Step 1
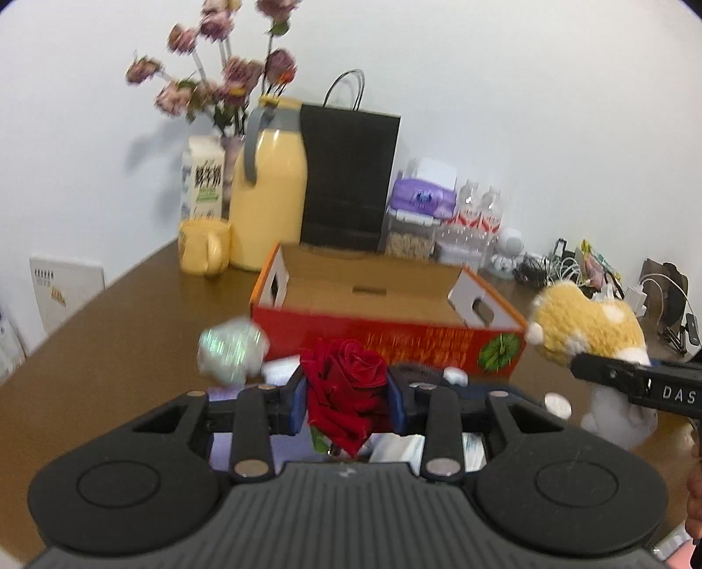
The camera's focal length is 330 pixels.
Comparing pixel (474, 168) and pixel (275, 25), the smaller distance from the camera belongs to pixel (275, 25).
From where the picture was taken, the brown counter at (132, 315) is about 37.0cm away.
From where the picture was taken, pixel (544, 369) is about 40.5cm away.
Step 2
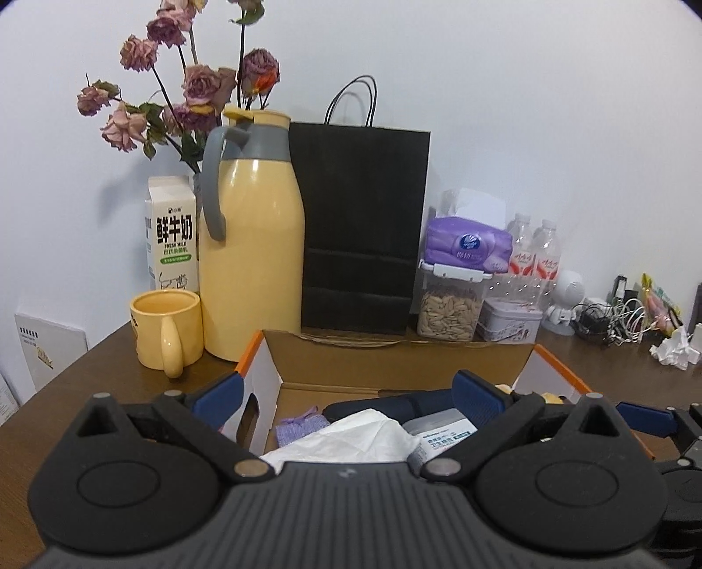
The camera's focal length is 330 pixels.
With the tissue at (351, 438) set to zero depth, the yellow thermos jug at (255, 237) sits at 14.6cm.
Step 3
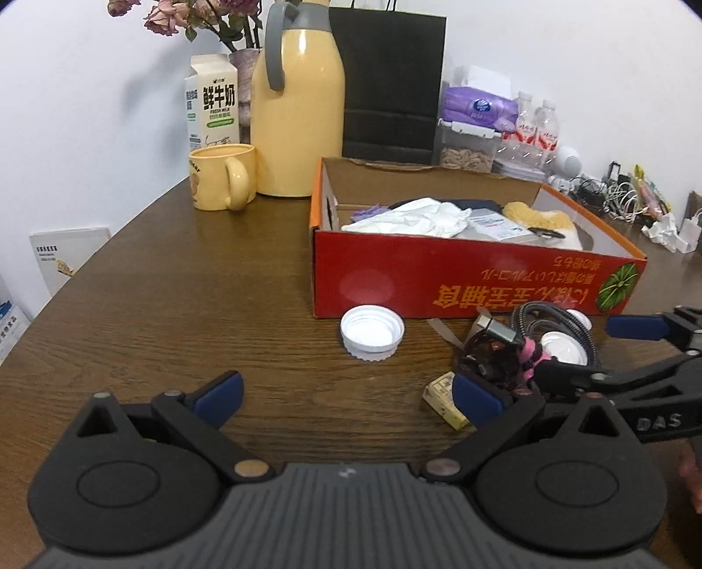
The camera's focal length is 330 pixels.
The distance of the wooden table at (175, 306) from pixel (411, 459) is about 20.9cm.
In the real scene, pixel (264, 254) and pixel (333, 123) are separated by 23.8cm, point to point.
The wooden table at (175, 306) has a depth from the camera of 24.1cm.
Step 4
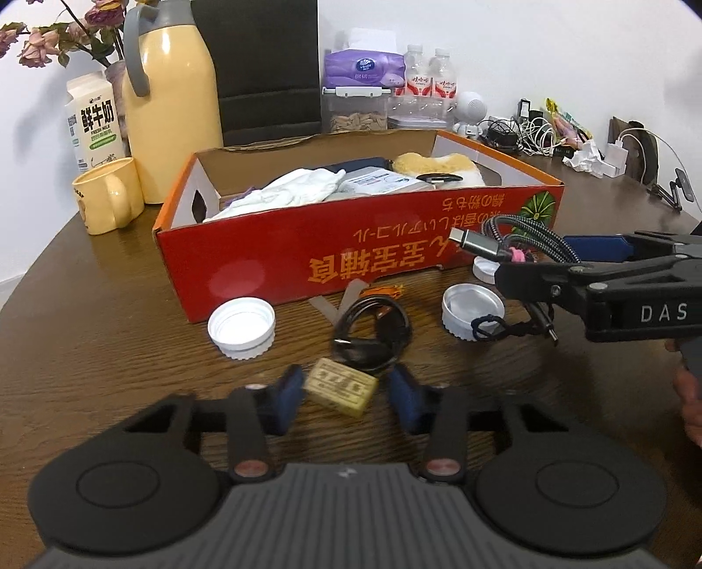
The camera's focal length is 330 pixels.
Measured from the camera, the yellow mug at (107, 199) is 31.0cm away.
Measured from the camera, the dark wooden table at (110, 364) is 17.4cm away.
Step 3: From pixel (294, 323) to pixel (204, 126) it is 40.7cm.
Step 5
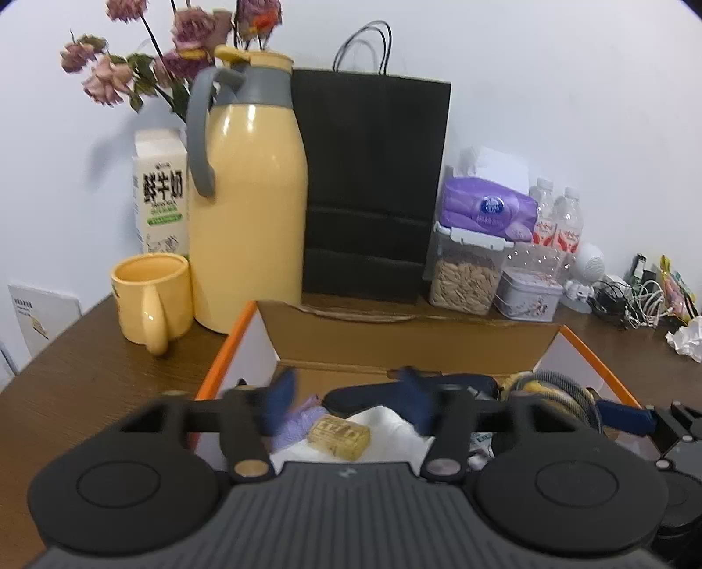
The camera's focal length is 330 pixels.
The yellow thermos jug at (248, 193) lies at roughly 29.8cm from the camera.
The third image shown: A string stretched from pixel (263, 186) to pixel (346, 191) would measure 12.9cm.
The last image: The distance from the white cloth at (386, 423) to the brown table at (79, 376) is 30.3cm.
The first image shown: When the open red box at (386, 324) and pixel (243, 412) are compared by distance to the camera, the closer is pixel (243, 412).
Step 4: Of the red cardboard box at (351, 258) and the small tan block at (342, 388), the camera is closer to the small tan block.
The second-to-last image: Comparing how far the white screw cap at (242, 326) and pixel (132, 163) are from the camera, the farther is pixel (132, 163).
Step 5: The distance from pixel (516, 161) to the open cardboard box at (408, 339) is 36.4cm.
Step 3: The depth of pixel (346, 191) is 40.6cm.
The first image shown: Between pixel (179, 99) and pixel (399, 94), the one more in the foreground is pixel (179, 99).
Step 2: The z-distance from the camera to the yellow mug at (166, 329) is 31.6cm.
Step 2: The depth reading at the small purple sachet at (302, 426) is 23.0cm.
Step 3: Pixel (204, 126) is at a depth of 44.4cm.
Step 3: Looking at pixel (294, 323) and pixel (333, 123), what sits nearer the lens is pixel (294, 323).
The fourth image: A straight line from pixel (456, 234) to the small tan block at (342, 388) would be 9.6cm long.
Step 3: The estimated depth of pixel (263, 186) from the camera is 44.6cm.
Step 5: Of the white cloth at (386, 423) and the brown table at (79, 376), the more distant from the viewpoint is the brown table.
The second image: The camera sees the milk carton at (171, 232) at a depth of 43.3cm.
